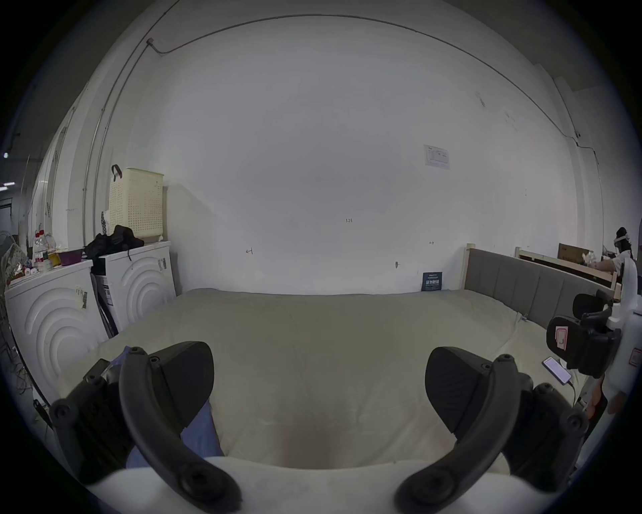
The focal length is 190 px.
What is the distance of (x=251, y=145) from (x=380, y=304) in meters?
1.28

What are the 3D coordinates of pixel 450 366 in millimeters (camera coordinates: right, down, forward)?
(57, 48, 63)

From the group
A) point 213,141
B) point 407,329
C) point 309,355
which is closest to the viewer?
point 309,355

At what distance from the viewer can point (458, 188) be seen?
1.14 m

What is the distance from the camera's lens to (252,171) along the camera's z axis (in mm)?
1096

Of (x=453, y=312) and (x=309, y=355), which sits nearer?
(x=309, y=355)

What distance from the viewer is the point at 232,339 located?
0.64m

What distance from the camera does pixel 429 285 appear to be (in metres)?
1.25

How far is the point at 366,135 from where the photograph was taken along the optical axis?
3.511 ft

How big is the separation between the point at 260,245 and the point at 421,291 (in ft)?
3.77

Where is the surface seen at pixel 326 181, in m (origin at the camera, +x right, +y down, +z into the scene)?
(0.030, -0.479, 1.122)

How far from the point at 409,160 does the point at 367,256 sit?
737mm

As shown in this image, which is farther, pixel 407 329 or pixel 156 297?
pixel 156 297

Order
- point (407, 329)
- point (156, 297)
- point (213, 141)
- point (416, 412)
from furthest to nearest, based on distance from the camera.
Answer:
point (213, 141) > point (156, 297) > point (407, 329) > point (416, 412)

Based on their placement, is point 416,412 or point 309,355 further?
point 309,355

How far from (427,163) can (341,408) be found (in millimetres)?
1460

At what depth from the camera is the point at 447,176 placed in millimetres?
1127

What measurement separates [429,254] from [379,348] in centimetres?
90.2

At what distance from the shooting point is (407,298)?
109.1 centimetres

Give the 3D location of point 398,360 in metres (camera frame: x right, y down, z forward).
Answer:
(0.253, 0.341, 0.537)

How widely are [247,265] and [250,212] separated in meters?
0.35

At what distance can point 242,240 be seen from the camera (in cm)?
117.2

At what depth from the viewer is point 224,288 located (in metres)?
1.23
